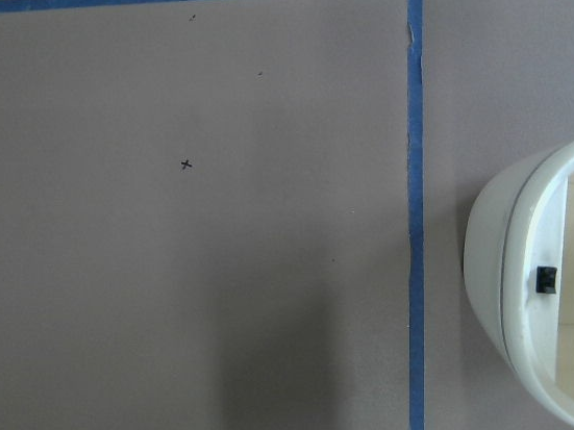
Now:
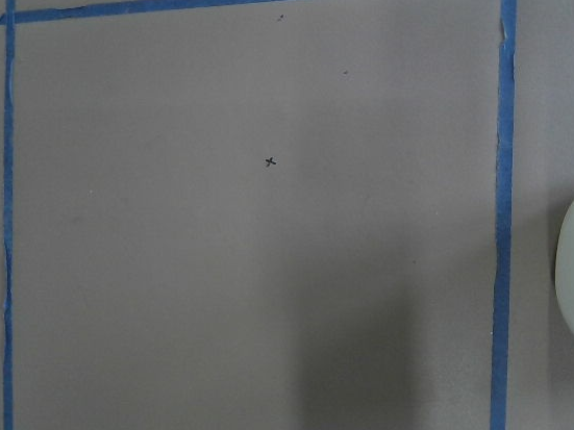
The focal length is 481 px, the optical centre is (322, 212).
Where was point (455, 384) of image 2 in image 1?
[376, 378]
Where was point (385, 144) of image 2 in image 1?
[302, 144]
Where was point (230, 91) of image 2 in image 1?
[142, 92]
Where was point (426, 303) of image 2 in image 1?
[346, 300]
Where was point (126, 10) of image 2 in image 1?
[28, 7]
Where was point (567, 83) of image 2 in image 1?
[470, 85]
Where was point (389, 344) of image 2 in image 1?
[311, 342]
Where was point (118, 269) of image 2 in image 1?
[27, 280]
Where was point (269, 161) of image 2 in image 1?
[185, 164]
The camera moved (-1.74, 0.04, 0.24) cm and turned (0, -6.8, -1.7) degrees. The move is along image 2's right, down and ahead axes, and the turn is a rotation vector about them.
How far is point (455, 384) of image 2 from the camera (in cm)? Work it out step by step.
In image 1: (376, 378)
Lens distortion: small
Without the rotation = (376, 378) rotated by (0, 6.8, 1.7) degrees = (430, 384)
Parallax in x = 430 - 455 = -25 px
Pixels from centre = 430 - 322 = 108 px
Depth = (focal length * move right - pixels from centre * move ahead) / parallax = (481 * (-1.74) - 108 * 0.24) / (-25) = (-836.94 - 25.92) / (-25) = -862.86 / (-25) = 34.5 cm
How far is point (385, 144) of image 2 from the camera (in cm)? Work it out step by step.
In image 1: (302, 144)
Lens distortion: small
Without the rotation = (302, 144) rotated by (0, 6.8, 1.7) degrees = (361, 144)
Parallax in x = 361 - 385 = -24 px
Pixels from centre = 361 - 322 = 39 px
Depth = (focal length * move right - pixels from centre * move ahead) / parallax = (481 * (-1.74) - 39 * 0.24) / (-24) = (-836.94 - 9.36) / (-24) = -846.3 / (-24) = 35.3 cm
